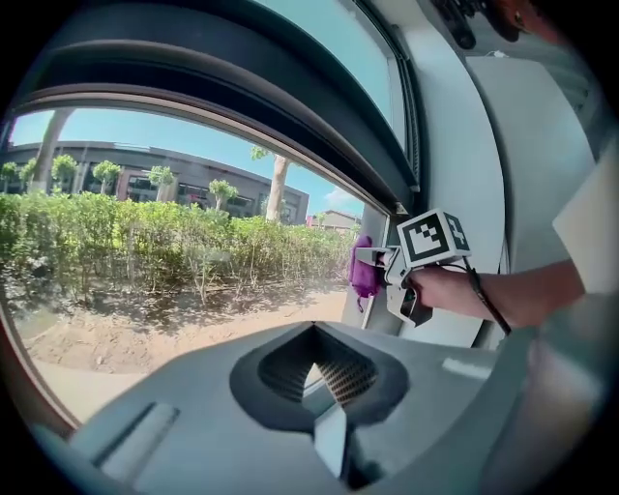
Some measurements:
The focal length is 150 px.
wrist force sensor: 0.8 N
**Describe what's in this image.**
A fisheye view by a large window shows a person's arm at right with a hand-held gripper that has a black-and-white marker cube, and there are green hedges, trees and a building outside.

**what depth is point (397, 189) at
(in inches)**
12 in

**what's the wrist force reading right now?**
0.8 N

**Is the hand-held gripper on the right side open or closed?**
It looks closed on a purple item.

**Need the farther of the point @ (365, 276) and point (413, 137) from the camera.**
Point (413, 137)

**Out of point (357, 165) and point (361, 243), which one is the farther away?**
Point (361, 243)

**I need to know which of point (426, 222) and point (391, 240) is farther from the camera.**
Point (391, 240)

